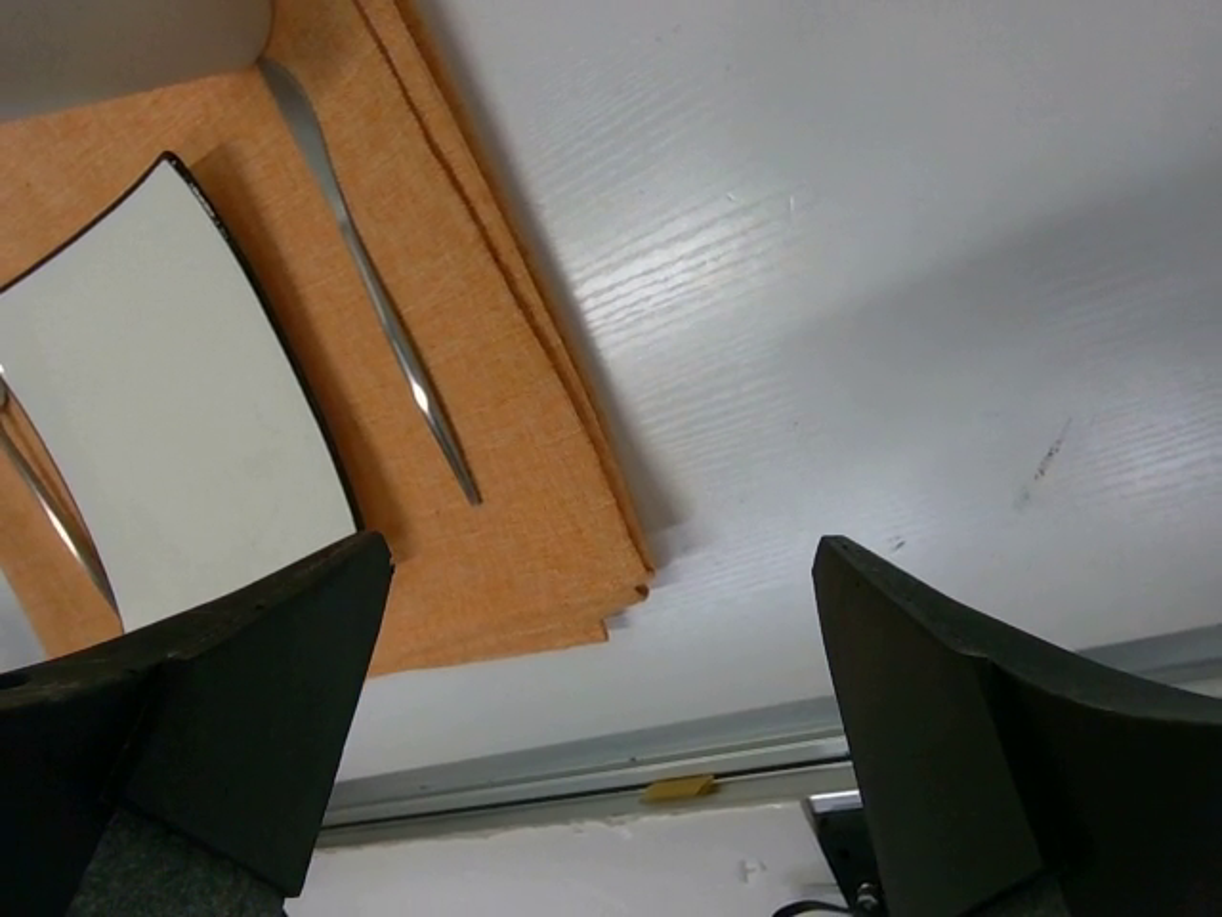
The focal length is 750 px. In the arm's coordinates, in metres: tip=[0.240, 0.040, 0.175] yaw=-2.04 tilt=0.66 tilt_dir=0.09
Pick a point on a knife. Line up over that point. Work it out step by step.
Knife: pixel (384, 306)
Where the gripper would land: (776, 381)
Offset right in the image ≈ -0.175 m
Offset up in the image ≈ 0.022 m
Image right, in the arm's axes = (cos(yaw), sin(yaw)) = (cos(-2.04), sin(-2.04)) = (-0.452, -0.892)
Image up, in the arm's axes = (-sin(yaw), cos(yaw)) = (0.892, -0.452)
Move = offset right × image right + offset up × image up = -0.175 × (-0.452, -0.892) + 0.022 × (0.892, -0.452) = (0.099, 0.146) m
Target = tip + move = (0.240, 0.040) + (0.099, 0.146) = (0.339, 0.186) m
Distance to move = √(0.099² + 0.146²) = 0.176 m
Lined up before the move (within 0.02 m)? 0.176 ≥ 0.02, so no
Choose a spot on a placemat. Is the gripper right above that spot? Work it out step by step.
Placemat: pixel (516, 478)
Where the gripper would land: (776, 381)
Offset right in the image ≈ -0.109 m
Offset up in the image ≈ -0.050 m
Image right, in the arm's axes = (cos(yaw), sin(yaw)) = (cos(-2.04), sin(-2.04)) = (-0.452, -0.892)
Image up, in the arm's axes = (-sin(yaw), cos(yaw)) = (0.892, -0.452)
Move = offset right × image right + offset up × image up = -0.109 × (-0.452, -0.892) + (-0.050) × (0.892, -0.452) = (0.005, 0.120) m
Target = tip + move = (0.240, 0.040) + (0.005, 0.120) = (0.245, 0.160) m
Distance to move = √(0.005² + 0.120²) = 0.120 m
Lined up (within 0.02 m)? 0.120 ≥ 0.02, so no
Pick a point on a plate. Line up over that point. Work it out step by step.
Plate: pixel (172, 402)
Where the gripper would land: (776, 381)
Offset right in the image ≈ -0.313 m
Offset up in the image ≈ -0.033 m
Image right, in the arm's axes = (cos(yaw), sin(yaw)) = (cos(-2.04), sin(-2.04)) = (-0.452, -0.892)
Image up, in the arm's axes = (-sin(yaw), cos(yaw)) = (0.892, -0.452)
Move = offset right × image right + offset up × image up = -0.313 × (-0.452, -0.892) + (-0.033) × (0.892, -0.452) = (0.112, 0.294) m
Target = tip + move = (0.240, 0.040) + (0.112, 0.294) = (0.352, 0.334) m
Distance to move = √(0.112² + 0.294²) = 0.315 m
Lined up before the move (within 0.02 m)? 0.315 ≥ 0.02, so no
